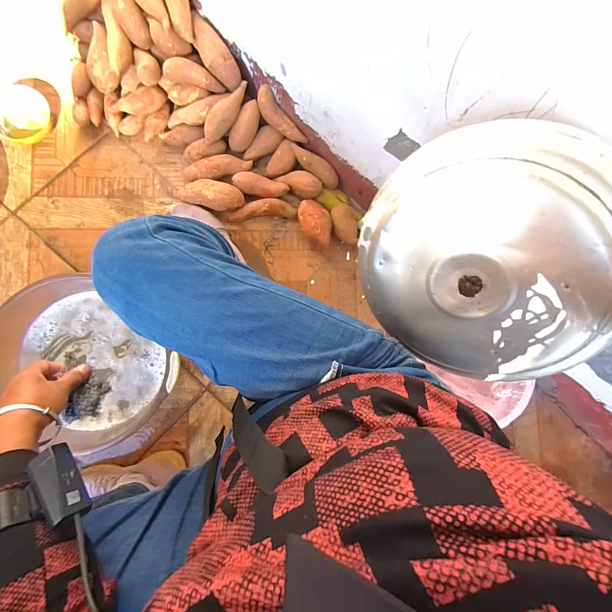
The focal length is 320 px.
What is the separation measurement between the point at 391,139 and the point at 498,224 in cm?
32.9

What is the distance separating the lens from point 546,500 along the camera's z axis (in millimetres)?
163

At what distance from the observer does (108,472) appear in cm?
66.8

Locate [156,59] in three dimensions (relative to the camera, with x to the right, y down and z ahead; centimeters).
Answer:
(-33.2, -54.8, 71.9)

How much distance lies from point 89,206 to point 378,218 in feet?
2.342

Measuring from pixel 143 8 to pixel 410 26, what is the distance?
1.868ft

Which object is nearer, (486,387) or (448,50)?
(448,50)

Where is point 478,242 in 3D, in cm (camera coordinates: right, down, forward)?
(20.0, -7.4, 37.6)

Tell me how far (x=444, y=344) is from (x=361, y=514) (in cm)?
34.6

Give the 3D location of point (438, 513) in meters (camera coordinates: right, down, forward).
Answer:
(0.061, 0.096, 0.150)

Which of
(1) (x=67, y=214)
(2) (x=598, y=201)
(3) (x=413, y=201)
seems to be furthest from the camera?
(1) (x=67, y=214)

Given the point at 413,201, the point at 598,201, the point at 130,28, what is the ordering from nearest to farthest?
the point at 598,201
the point at 413,201
the point at 130,28

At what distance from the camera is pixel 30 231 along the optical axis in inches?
29.52

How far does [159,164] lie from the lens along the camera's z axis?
31.34 inches

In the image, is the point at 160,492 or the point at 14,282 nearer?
the point at 160,492

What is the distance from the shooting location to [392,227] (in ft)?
1.404

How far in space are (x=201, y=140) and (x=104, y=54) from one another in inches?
9.98

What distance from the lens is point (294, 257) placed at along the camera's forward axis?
834mm

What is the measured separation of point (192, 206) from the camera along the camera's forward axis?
2.550ft

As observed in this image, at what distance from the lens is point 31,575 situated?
0.877ft

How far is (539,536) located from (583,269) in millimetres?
304

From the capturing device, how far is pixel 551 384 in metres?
0.839

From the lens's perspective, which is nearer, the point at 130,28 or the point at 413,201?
the point at 413,201
